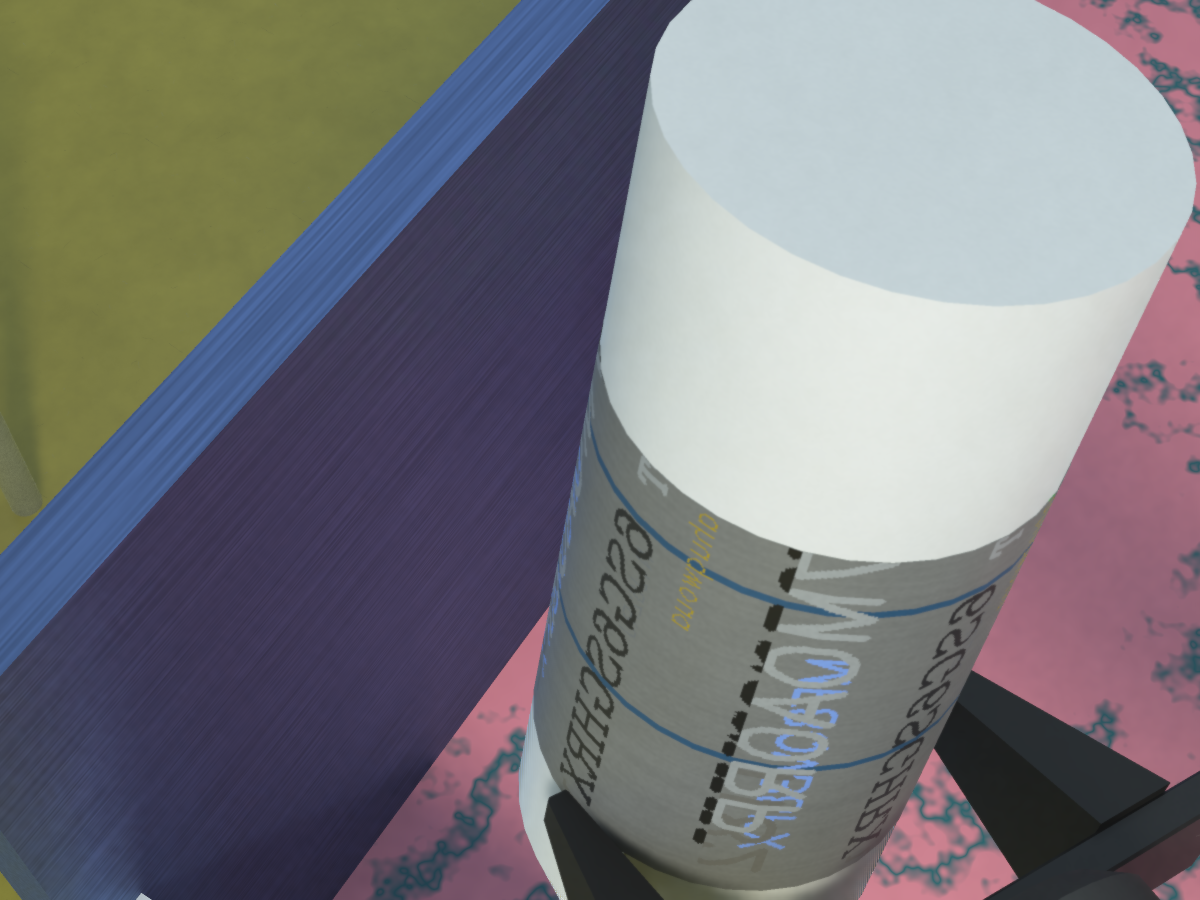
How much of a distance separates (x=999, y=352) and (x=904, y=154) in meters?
0.03

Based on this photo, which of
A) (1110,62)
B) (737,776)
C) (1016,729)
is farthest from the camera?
(1016,729)

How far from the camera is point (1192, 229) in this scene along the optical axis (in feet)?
2.60

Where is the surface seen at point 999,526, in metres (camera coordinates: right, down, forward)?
(0.046, 0.009, 0.211)

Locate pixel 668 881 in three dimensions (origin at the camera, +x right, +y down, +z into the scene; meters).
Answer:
(0.010, 0.062, 0.265)

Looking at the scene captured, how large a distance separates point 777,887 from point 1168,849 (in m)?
0.06

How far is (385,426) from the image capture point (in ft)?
1.61

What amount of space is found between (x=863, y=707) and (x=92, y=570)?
217mm

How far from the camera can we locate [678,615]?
225 millimetres

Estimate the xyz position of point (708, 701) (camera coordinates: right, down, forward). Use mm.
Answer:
(14, 32, 233)

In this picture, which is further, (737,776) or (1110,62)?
(737,776)

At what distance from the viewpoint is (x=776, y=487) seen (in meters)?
0.20

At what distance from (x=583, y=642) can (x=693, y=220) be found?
7.6 centimetres

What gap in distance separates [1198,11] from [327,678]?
561 millimetres

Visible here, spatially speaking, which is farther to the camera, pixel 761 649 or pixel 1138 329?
pixel 1138 329

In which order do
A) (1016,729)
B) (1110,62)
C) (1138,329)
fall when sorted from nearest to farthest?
(1110,62)
(1016,729)
(1138,329)

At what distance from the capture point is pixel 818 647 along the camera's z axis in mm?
220

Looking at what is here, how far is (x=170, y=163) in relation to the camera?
1.86 meters

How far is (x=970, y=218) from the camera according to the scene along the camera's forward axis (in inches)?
7.41

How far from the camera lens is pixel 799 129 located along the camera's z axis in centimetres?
19.5

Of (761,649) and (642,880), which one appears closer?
(761,649)

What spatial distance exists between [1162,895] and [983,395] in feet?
1.62

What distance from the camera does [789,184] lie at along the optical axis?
0.617ft
